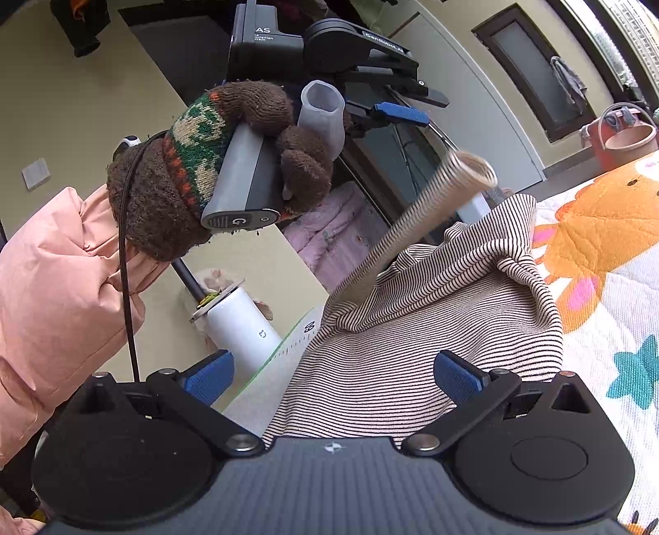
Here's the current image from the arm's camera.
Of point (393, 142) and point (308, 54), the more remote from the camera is point (393, 142).
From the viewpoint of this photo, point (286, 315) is 94.8cm away.
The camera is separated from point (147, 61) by 81.7cm.
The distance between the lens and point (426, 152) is 213.8cm.
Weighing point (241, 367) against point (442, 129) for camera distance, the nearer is point (241, 367).
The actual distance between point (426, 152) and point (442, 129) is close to 23.0cm.
